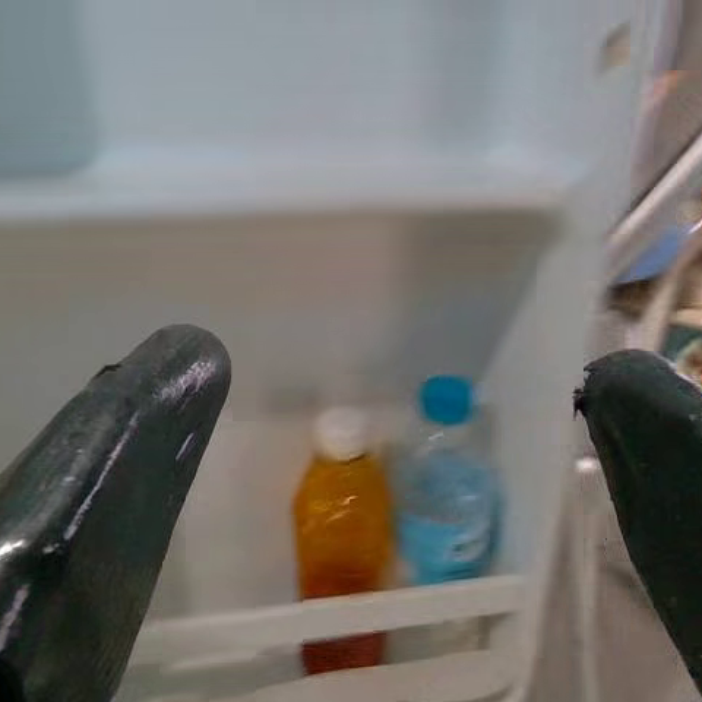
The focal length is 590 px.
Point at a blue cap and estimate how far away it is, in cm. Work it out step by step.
Pixel: (445, 395)
Opposite edges: (420, 400), (473, 400)
Span in the image = 473 − 420 = 53 px
Actual span ≈ 2.7 cm
Distance from the camera = focal length × actual span ÷ span in the image = 590 × 2.7 ÷ 53 = 30.1 cm
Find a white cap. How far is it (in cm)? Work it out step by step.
Pixel: (341, 427)
Opposite edges: (342, 407), (342, 461)
Span in the image = 461 − 407 = 54 px
Actual span ≈ 3.1 cm
Distance from the camera = focal length × actual span ÷ span in the image = 590 × 3.1 ÷ 54 = 33.9 cm
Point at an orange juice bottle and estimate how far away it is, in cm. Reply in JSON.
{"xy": [341, 508], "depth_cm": 32.4}
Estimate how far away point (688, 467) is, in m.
0.07
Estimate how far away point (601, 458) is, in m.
0.10
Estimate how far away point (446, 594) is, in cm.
31.6
